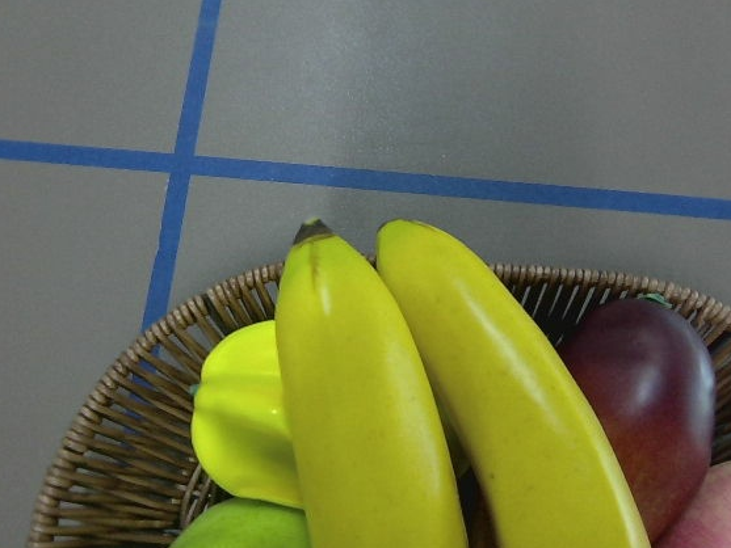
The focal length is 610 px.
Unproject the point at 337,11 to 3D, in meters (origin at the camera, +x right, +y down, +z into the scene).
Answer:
(-0.014, -0.136, 0.316)

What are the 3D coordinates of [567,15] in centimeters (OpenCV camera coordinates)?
(10.4, -13.3, 31.7)

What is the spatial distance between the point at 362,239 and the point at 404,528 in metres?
0.173

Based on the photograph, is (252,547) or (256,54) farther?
(256,54)

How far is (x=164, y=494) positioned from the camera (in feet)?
0.810

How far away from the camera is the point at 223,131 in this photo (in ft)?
0.978

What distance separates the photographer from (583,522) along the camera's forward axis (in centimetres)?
12.7

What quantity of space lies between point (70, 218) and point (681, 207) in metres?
0.291

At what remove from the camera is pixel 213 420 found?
199mm

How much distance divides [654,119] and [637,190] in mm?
39

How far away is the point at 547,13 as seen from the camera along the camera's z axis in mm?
317

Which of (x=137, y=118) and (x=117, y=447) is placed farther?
(x=137, y=118)

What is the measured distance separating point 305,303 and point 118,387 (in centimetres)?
13.2

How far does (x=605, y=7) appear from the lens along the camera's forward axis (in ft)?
1.046

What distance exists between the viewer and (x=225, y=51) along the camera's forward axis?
30.9cm

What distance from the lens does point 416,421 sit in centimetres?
13.4

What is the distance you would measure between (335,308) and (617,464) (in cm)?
7.2

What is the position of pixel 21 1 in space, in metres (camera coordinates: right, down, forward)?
(-0.181, -0.144, 0.315)

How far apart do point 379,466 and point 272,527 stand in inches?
2.58

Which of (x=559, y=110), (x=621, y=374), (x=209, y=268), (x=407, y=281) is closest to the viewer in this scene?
(x=407, y=281)

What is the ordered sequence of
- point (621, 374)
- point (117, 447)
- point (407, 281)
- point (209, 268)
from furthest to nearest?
point (209, 268) → point (117, 447) → point (621, 374) → point (407, 281)

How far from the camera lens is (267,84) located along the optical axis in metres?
0.305

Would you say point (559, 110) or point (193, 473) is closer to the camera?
point (193, 473)
